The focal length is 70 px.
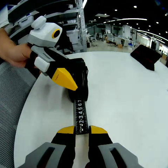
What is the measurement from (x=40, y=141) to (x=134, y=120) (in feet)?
0.678

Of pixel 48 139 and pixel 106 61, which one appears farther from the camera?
pixel 106 61

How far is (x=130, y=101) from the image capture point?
16.3 cm

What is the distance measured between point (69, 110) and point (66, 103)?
0.075 feet

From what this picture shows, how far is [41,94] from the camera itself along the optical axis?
20.5cm

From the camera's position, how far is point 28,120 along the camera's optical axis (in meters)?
0.134

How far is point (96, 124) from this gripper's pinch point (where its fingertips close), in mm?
27

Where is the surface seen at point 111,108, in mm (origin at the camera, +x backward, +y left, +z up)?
(-153, -63, -56)

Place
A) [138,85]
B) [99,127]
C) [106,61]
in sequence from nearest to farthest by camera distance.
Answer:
[99,127] < [138,85] < [106,61]

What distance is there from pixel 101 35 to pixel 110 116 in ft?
18.912

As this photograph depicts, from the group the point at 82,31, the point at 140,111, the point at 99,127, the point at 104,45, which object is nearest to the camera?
the point at 99,127

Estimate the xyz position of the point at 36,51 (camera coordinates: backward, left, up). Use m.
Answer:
(-0.117, 0.095, 0.068)

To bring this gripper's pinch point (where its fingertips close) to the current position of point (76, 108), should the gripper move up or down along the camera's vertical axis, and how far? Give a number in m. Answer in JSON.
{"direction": "up", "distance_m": 0.020}

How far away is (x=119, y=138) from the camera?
100 millimetres

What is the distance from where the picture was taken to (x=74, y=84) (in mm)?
143

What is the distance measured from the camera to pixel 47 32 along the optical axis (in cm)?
11.4

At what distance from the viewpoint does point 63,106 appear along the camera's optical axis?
16.8 cm

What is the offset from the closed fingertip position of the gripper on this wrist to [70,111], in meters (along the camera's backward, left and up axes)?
(-0.035, 0.033, 0.007)

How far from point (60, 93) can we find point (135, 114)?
0.209 metres

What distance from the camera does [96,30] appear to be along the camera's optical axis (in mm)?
4406

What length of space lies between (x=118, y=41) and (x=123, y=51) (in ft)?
4.051

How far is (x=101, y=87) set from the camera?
0.680 feet

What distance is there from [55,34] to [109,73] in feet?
0.708

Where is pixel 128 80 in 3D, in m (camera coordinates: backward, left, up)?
(-0.228, -0.156, 0.016)

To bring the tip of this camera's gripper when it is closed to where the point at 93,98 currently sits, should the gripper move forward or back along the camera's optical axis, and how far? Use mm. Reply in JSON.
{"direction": "forward", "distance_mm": 59}

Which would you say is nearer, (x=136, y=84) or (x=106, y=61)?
(x=136, y=84)
